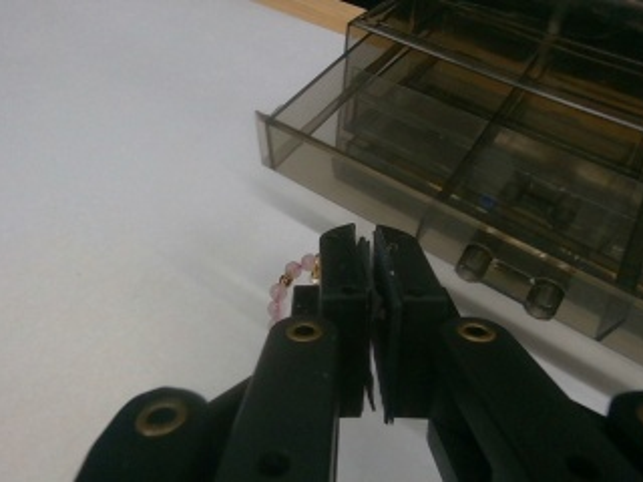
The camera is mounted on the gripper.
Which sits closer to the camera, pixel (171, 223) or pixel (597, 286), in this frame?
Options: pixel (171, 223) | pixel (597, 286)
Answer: pixel (597, 286)
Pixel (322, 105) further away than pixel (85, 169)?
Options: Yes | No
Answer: No
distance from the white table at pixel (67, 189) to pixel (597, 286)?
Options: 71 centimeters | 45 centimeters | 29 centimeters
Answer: 29 centimeters
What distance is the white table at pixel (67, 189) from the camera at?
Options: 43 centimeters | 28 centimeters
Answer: 28 centimeters
